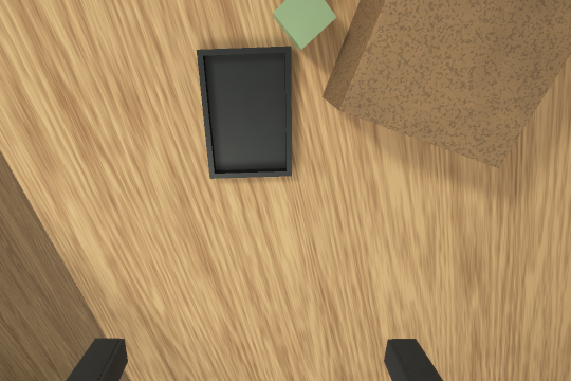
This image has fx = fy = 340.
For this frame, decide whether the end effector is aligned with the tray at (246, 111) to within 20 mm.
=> No
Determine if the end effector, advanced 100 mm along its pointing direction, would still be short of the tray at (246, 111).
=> Yes
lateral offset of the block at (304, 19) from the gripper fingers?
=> 40 mm right
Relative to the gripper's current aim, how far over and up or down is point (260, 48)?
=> 2 mm right / 106 mm up
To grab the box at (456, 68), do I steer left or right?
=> Right
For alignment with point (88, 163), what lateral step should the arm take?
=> 193 mm left
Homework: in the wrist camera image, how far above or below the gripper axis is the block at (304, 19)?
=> 128 mm up
